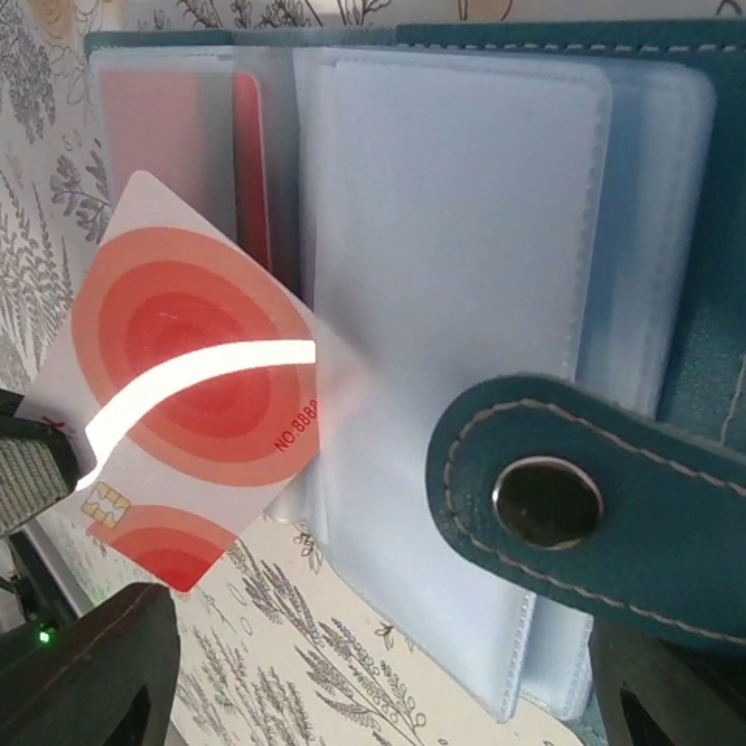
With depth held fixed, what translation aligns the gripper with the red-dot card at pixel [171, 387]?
left by 4.3 centimetres, up by 1.5 centimetres
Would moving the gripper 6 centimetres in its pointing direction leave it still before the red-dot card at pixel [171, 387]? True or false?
false
